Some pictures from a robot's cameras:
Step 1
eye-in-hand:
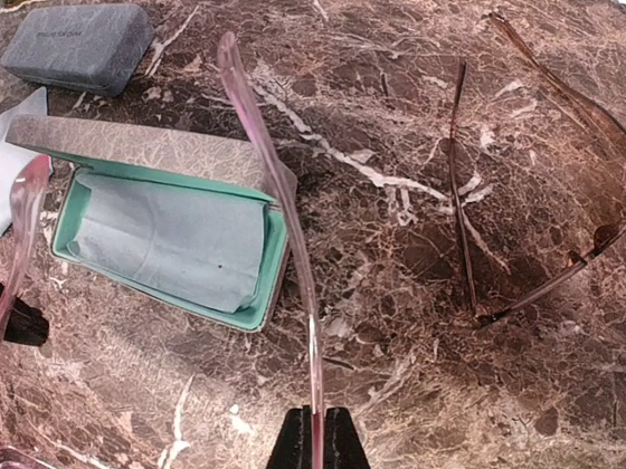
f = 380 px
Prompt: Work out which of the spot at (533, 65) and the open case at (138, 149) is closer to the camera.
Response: The open case at (138, 149) is the nearer one.

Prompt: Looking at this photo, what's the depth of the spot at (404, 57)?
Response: About 220 mm.

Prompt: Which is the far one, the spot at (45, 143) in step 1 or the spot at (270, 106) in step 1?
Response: The more distant is the spot at (270, 106) in step 1.

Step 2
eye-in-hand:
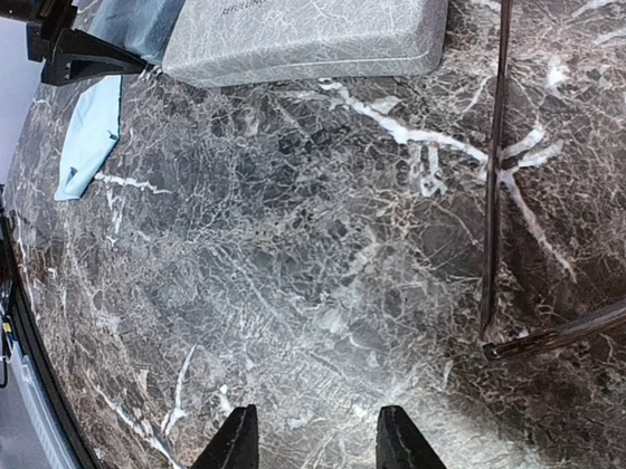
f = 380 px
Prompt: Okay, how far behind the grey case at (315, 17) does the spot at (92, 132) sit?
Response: The spot at (92, 132) is farther by 175 mm.

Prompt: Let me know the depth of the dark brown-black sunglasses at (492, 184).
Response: Somewhere near 122 mm.

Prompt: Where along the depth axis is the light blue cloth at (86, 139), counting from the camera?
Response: The depth is 323 mm.

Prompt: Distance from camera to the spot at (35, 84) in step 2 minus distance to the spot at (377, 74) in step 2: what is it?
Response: by 378 mm

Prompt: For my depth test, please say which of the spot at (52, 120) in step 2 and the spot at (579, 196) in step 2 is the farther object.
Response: The spot at (52, 120) in step 2 sits farther back.

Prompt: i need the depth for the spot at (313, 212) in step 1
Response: The depth is 211 mm.

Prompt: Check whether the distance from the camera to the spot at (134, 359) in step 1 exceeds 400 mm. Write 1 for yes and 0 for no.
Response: 0

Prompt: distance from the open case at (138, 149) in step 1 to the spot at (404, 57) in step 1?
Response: roughly 170 mm

